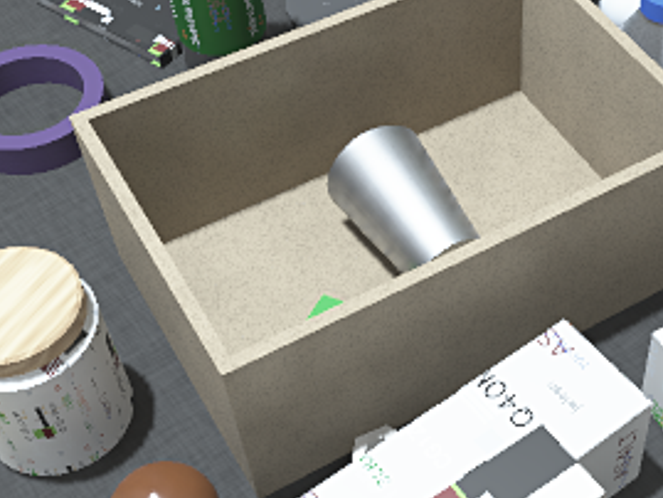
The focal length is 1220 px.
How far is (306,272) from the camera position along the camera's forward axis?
0.761 meters

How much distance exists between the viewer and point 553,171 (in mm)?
797

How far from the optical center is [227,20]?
82.0cm

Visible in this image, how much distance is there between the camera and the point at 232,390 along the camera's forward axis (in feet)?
1.929

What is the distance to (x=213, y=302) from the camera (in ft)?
2.472

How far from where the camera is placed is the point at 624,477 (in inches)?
25.09

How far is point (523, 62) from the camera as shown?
82.5cm

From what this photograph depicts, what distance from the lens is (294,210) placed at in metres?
0.795
